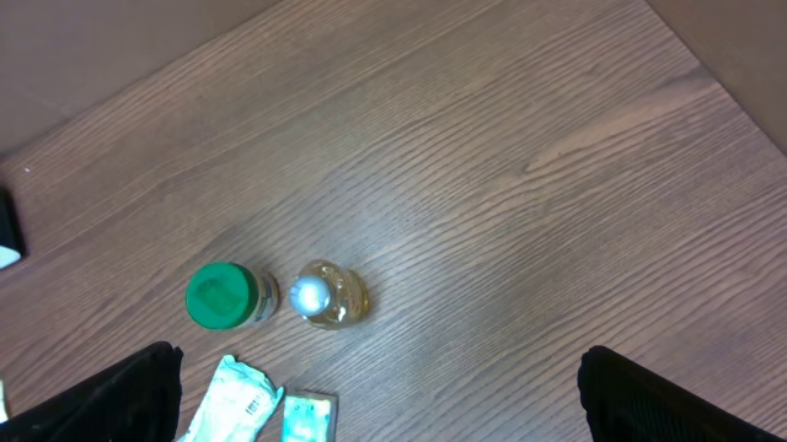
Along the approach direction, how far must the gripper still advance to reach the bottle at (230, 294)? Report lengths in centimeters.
24.8 centimeters from the fingertips.

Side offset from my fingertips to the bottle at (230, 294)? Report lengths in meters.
Should be 0.156 meters left.

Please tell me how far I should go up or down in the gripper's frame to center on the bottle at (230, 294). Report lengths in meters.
Go 0.155 meters down.

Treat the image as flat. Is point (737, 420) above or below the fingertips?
In the image, point (737, 420) is below the fingertips.

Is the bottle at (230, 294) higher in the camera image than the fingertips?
Yes.

